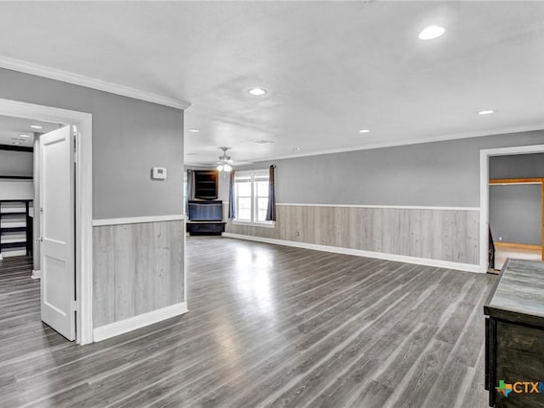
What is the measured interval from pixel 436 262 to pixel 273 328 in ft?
13.9

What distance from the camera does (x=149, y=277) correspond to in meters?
3.31

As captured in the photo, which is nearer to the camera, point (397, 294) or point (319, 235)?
point (397, 294)

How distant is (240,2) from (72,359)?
9.92ft

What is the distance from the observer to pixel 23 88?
8.30 ft

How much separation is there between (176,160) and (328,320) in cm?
252

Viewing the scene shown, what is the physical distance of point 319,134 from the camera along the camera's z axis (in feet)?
18.6

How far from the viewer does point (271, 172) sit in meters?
9.03

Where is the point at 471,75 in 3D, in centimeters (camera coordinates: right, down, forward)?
(187, -121, 285)

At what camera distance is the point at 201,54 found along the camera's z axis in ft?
7.83

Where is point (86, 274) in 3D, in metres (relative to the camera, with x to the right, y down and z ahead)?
(-1.75, 0.67, 2.86)

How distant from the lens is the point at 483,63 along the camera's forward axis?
2610mm

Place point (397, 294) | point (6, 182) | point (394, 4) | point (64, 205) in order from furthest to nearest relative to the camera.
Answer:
point (6, 182)
point (397, 294)
point (64, 205)
point (394, 4)

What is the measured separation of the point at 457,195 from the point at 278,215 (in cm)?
467

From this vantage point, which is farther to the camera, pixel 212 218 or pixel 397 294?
pixel 212 218

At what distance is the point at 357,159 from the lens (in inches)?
280

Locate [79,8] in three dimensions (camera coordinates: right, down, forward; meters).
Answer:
(-1.13, -1.15, 1.78)

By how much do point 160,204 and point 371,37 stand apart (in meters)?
2.62

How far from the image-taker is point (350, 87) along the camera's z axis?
10.4 feet

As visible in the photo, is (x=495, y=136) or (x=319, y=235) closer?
(x=495, y=136)

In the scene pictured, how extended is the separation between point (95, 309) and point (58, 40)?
7.59 feet

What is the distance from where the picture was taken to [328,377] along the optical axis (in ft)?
7.58

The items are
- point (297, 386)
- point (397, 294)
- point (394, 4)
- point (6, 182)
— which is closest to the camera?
point (394, 4)
